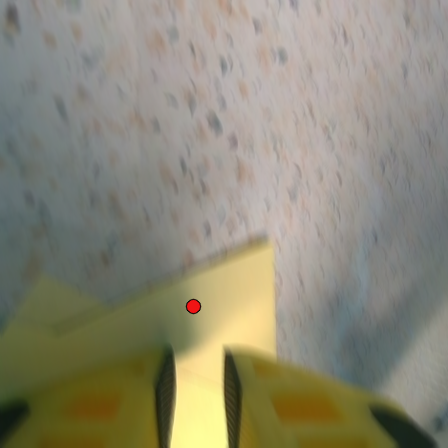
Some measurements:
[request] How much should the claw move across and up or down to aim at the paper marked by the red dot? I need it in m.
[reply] Left 0.001 m and up 0.012 m
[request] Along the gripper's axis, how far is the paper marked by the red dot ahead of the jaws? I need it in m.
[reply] 0.008 m
